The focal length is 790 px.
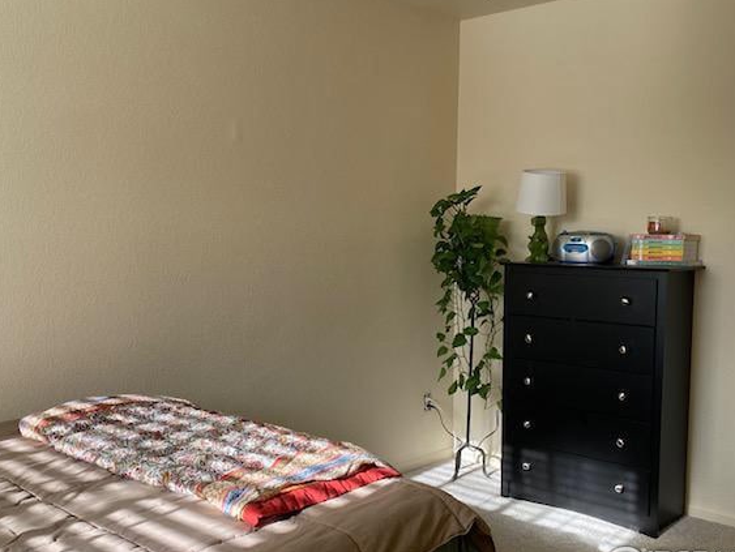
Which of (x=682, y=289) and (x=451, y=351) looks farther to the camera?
(x=451, y=351)

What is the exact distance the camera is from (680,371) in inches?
133

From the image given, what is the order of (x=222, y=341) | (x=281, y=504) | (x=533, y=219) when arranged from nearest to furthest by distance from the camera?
(x=281, y=504) → (x=222, y=341) → (x=533, y=219)

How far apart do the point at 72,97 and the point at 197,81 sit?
20.8 inches

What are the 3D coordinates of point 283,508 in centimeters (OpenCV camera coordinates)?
(-18, 51, 172)

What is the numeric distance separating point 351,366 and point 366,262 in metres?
0.49

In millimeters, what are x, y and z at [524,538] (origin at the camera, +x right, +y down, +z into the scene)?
(632, 1059, 3194)

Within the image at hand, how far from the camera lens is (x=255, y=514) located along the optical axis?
166 centimetres

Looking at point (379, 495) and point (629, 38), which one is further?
point (629, 38)

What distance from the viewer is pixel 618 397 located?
131 inches

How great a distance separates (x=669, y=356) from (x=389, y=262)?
4.43ft

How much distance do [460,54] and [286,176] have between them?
1378 millimetres

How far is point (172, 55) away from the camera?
9.60 feet

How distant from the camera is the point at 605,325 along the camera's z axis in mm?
3343

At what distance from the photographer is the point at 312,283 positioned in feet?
11.5

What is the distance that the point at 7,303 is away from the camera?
98.1 inches

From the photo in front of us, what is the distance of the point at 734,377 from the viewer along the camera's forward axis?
3.37 meters

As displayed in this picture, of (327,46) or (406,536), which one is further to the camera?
(327,46)

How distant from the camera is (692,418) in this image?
137 inches

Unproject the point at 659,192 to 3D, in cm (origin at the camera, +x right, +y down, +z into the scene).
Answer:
(130, -37, 355)

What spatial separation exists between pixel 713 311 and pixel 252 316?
6.43 ft

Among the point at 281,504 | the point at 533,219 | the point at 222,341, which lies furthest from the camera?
the point at 533,219

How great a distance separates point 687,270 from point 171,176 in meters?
2.12
